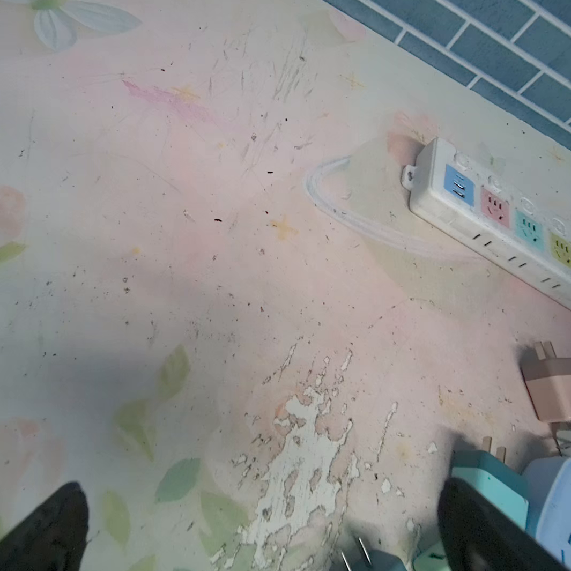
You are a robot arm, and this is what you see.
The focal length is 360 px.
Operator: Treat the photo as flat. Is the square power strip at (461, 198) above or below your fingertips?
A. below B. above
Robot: B
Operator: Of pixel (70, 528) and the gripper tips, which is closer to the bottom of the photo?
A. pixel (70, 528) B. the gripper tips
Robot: A
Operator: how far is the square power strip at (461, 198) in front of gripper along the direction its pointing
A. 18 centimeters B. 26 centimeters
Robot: B
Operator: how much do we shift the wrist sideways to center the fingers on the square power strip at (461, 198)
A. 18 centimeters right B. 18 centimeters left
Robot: A
